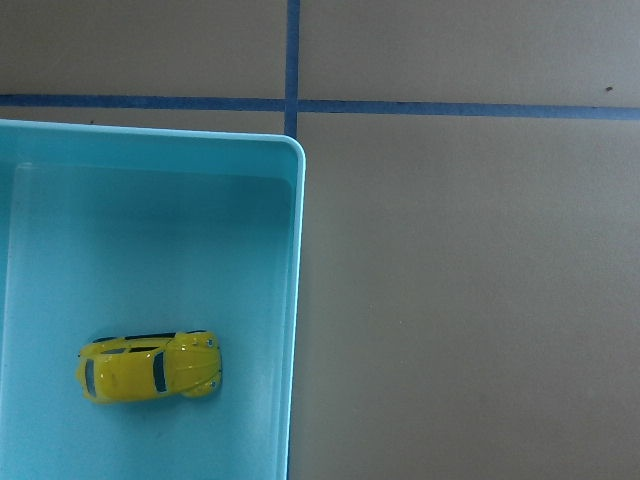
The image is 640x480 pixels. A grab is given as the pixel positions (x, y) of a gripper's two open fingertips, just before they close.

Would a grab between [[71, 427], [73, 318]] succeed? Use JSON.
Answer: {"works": false, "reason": "slips"}

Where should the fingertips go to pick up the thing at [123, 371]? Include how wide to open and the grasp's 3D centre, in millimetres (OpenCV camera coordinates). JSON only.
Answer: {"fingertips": [[150, 322], [153, 404]], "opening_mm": 64, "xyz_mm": [-132, 98, 361]}

